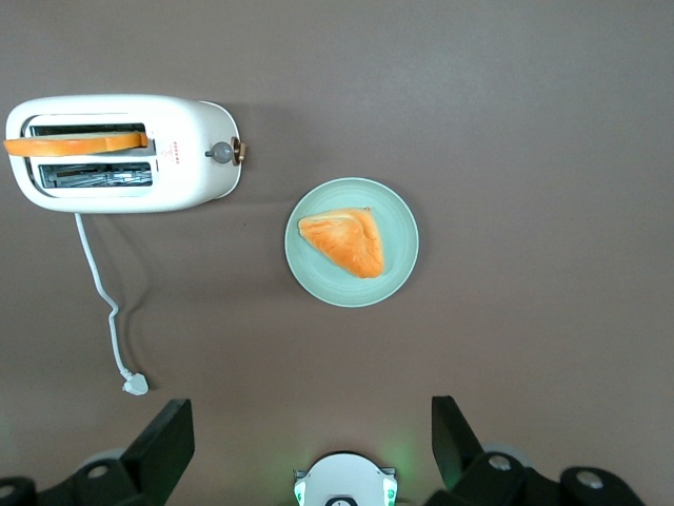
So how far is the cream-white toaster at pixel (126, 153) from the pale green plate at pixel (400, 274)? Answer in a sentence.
The vector from the cream-white toaster at pixel (126, 153) to the pale green plate at pixel (400, 274) has a length of 40.0 cm.

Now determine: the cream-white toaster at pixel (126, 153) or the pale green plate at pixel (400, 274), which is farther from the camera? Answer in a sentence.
Of the cream-white toaster at pixel (126, 153) and the pale green plate at pixel (400, 274), the one farther from the camera is the pale green plate.

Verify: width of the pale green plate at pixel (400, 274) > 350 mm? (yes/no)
No.

